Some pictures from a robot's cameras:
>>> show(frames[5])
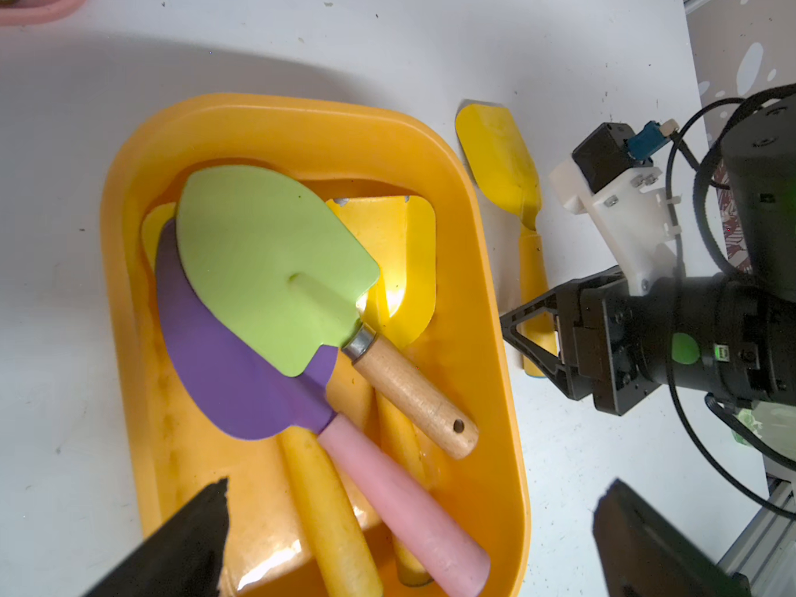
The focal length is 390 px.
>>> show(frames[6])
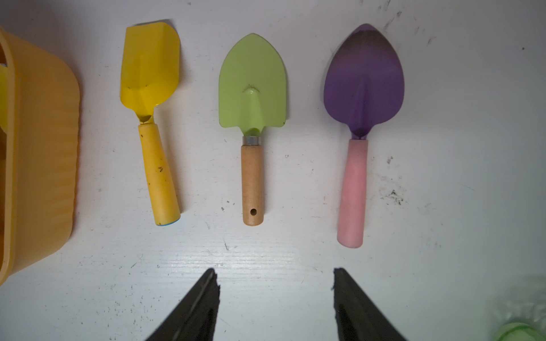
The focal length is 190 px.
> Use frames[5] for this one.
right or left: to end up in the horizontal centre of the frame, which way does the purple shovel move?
right
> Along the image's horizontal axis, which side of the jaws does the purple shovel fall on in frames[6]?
right
